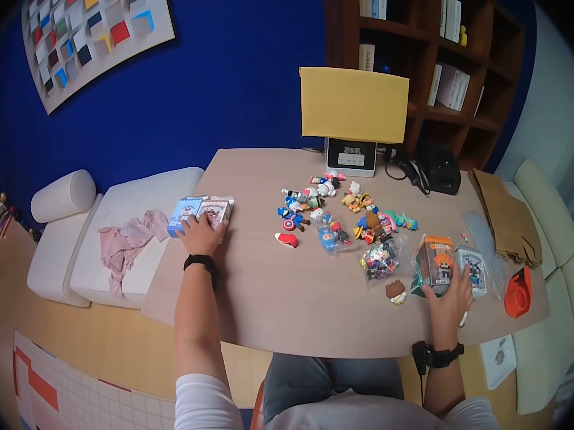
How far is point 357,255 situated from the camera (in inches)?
19.42

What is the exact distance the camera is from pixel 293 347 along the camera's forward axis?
0.393 metres

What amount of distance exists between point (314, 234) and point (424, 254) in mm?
269

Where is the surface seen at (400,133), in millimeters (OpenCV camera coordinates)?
(328, -239, 547)

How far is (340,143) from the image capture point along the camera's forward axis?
623mm

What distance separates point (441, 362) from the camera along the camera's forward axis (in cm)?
25.7

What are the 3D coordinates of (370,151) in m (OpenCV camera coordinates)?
(0.254, -0.194, 0.619)

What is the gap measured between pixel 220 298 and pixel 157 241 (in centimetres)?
76.7

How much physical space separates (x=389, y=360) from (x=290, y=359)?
0.305 m

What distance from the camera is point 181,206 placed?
1.914ft

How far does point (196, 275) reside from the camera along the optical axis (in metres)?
0.359

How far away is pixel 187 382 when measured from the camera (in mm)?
201

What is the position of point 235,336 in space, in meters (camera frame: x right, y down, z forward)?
(-0.105, 0.248, 0.395)

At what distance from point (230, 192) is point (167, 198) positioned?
78.9 cm

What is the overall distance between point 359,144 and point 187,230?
0.534 m

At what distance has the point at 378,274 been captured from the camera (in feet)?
1.459

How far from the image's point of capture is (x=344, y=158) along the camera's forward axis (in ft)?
2.100

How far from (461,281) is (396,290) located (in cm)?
14.6

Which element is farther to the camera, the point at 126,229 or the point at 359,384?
the point at 126,229
